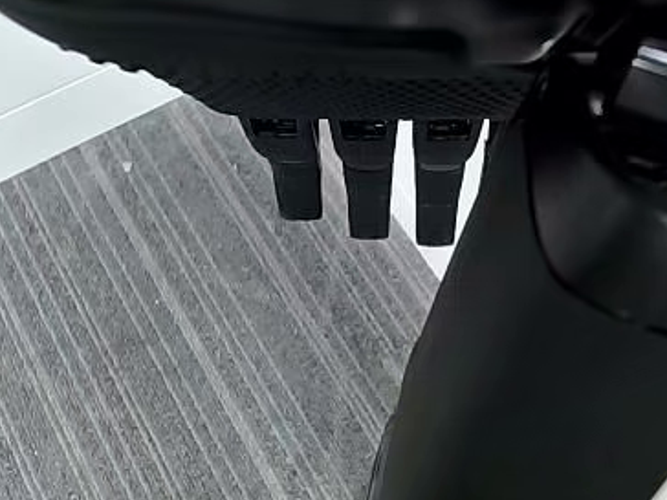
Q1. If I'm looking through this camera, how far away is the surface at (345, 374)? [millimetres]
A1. Somewhere near 599 millimeters.

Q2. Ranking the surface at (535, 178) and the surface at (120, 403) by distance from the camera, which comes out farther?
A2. I think the surface at (120, 403).

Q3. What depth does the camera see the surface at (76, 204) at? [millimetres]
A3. Close to 677 millimeters.

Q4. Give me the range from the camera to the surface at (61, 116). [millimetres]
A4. Somewhere near 655 millimeters.

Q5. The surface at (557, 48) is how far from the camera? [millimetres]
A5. Close to 59 millimeters.

